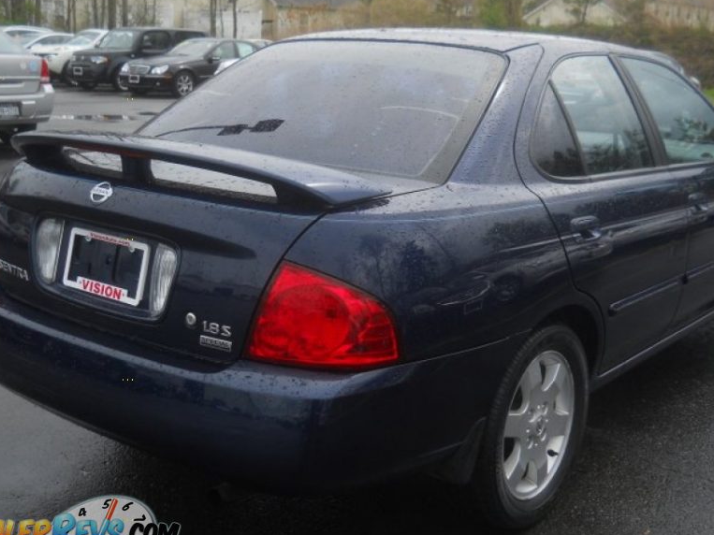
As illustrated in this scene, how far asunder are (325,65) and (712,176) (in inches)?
76.5

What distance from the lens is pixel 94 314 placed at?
110 inches

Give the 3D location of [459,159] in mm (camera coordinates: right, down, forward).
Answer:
(335, -352, 2983)

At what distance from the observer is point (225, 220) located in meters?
2.59

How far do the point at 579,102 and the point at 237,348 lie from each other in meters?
1.81

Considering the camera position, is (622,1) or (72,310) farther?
(622,1)

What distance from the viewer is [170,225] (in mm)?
2646

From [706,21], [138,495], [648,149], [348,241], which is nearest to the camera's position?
[348,241]

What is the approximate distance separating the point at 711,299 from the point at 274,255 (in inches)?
107

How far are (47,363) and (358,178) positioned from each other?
1.10 meters

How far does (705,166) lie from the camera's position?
4.27 meters

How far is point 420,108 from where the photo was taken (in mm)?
3224

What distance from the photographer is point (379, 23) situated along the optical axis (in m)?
37.5

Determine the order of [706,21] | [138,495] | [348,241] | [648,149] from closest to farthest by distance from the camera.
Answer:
[348,241] < [138,495] < [648,149] < [706,21]

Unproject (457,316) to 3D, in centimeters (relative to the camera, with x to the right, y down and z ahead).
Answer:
(29, 14, 266)

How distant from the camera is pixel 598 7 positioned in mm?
41753

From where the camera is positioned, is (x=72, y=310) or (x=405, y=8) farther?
(x=405, y=8)

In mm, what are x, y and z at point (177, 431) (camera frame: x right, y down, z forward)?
(-492, 450, 2551)

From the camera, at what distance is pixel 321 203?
2.54 meters

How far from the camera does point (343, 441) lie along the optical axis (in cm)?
245

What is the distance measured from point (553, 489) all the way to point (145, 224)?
66.9 inches

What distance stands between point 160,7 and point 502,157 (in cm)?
6039

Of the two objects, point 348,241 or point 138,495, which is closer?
point 348,241
